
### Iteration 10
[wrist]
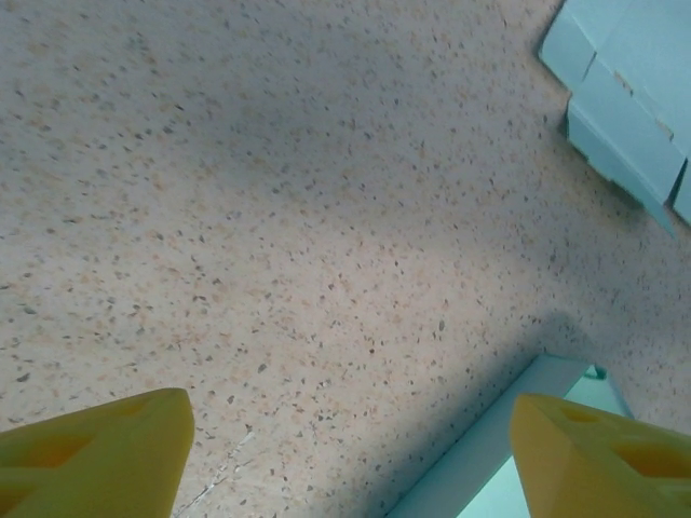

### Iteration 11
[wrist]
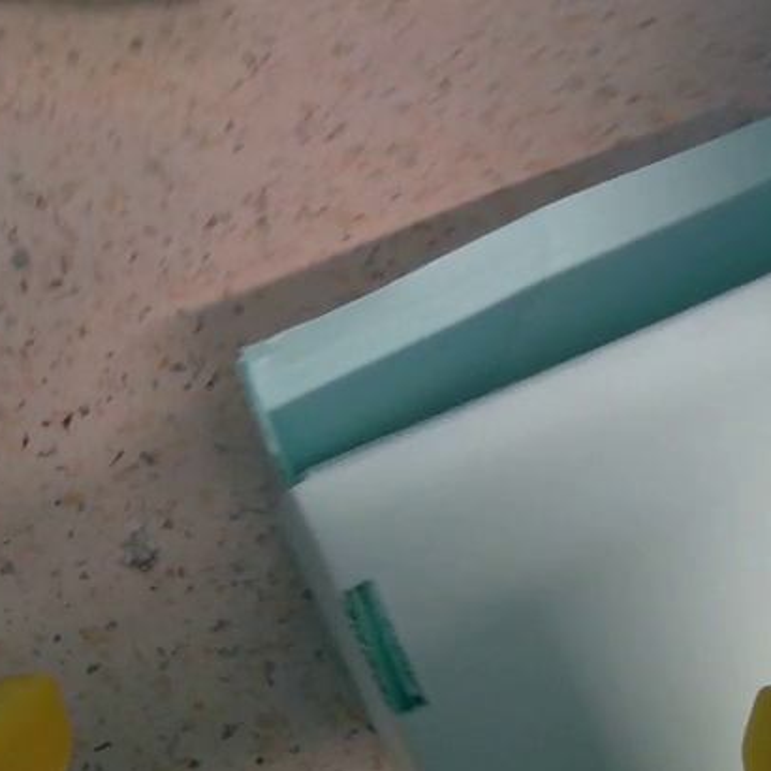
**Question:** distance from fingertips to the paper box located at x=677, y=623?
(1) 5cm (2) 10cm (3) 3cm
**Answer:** (1)

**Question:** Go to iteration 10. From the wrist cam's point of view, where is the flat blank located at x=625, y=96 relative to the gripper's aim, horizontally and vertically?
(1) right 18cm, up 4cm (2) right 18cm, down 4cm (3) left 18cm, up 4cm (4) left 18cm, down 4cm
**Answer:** (1)

